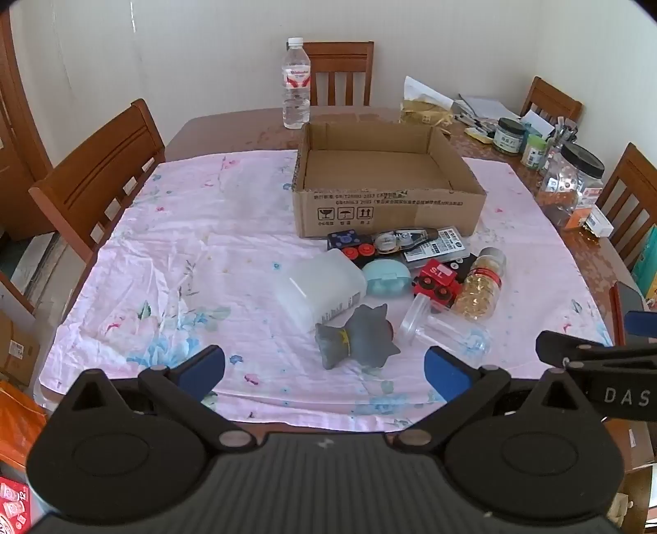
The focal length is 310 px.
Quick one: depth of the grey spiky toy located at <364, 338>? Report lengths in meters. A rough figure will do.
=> 0.27 meters
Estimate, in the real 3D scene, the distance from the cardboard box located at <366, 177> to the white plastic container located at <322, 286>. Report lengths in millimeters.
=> 261 millimeters
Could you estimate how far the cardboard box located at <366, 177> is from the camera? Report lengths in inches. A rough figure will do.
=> 19 inches
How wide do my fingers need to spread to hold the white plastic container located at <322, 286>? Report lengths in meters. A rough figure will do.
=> 0.09 meters
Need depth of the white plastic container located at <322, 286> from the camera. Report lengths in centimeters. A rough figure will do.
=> 31 centimeters
